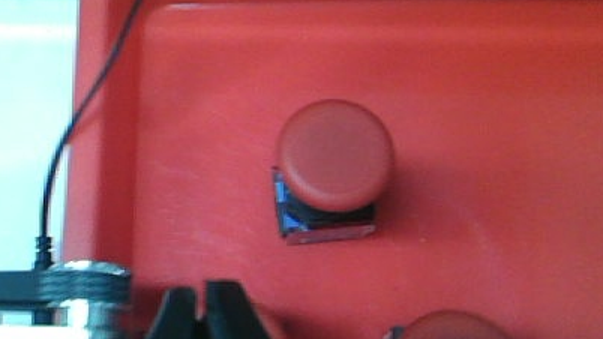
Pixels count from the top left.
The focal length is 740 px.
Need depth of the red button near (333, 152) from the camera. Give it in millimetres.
236 millimetres
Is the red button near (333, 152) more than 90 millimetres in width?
nope
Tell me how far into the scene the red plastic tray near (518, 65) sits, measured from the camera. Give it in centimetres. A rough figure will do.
32 centimetres
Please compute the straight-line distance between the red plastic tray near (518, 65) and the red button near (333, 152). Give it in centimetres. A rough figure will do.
13 centimetres
